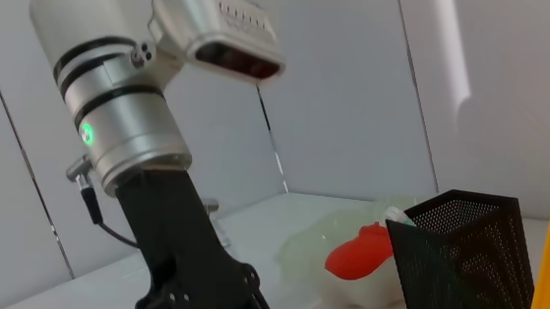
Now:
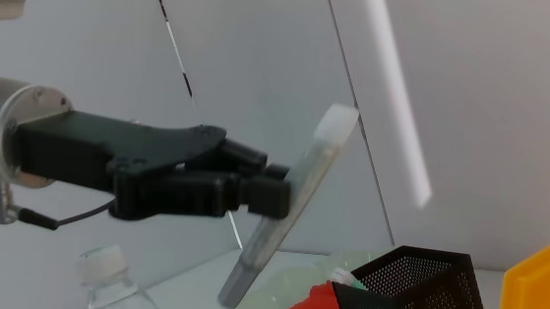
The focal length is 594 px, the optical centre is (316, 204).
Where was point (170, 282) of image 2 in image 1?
[221, 221]
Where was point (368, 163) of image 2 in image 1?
[417, 112]
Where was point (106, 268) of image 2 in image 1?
hidden
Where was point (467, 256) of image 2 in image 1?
[516, 199]
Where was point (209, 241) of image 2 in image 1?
[257, 184]
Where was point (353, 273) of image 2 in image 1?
[406, 212]
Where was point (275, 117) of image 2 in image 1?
[326, 64]
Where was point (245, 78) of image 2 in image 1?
[298, 24]
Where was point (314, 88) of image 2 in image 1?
[367, 35]
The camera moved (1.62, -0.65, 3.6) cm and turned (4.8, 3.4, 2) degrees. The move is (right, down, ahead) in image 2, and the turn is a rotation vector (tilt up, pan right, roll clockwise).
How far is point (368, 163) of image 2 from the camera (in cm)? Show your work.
Same point in image 1: (417, 112)
Lens distortion: small
Without the rotation = (417, 112) rotated by (-4.8, -3.4, -2) degrees = (378, 160)
Shift in x = 378 − 368 = 10 px
Pixels from centre = 378 − 316 = 62 px
Depth = (focal length × move right − pixels from centre × move ahead) ÷ shift = (594 × 1.62 − 62 × 3.6) ÷ 10 = (962.28 − 223.2) ÷ 10 = 739.08 ÷ 10 = 73.9 cm
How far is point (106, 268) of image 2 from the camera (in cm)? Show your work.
Same point in image 1: hidden, so can't triangulate
Depth by eye ≈ 40.5 cm
